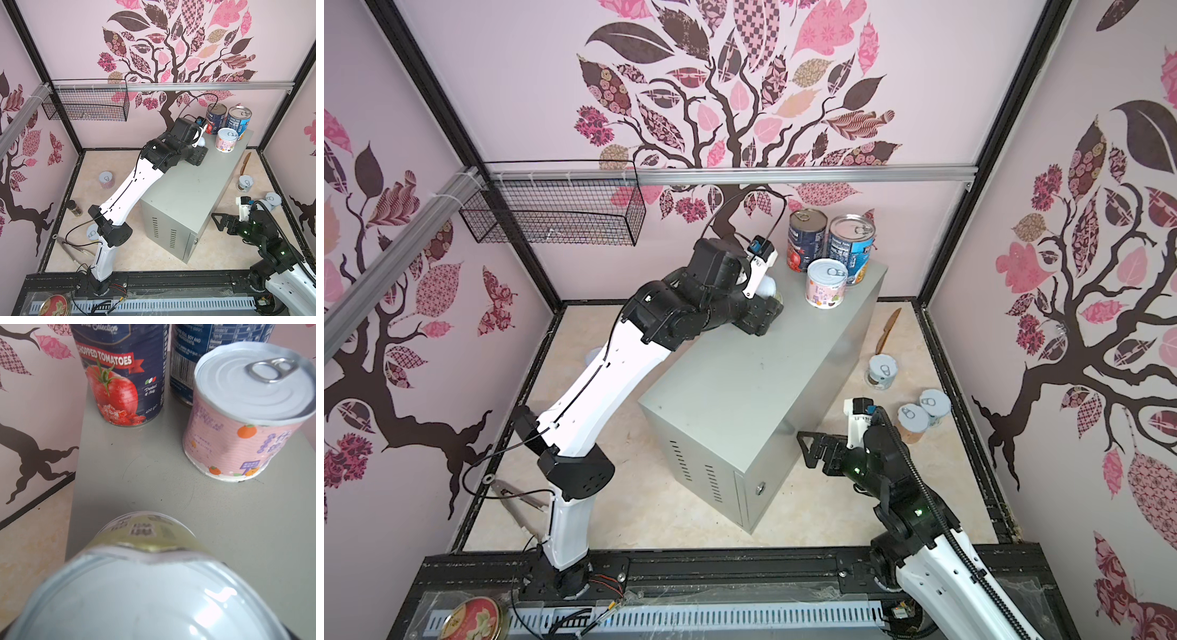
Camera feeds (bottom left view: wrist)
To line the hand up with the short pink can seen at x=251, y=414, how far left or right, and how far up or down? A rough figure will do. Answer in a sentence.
Before approaching the short pink can seen at x=251, y=414, the arm must first move 0.06 metres to the right and 0.07 metres up.
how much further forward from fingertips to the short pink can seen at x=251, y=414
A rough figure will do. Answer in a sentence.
Counting only the direction the gripper points, the short pink can seen at x=251, y=414 is ahead of the jaw tips by 0.04 metres.
